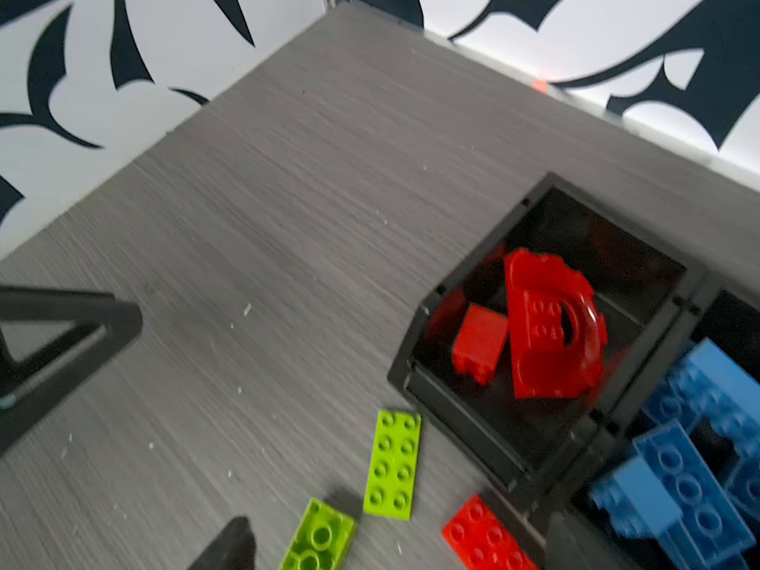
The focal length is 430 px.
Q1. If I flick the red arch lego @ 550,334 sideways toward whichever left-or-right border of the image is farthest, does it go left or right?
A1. left

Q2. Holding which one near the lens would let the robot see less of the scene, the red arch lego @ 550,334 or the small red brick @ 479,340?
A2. the red arch lego

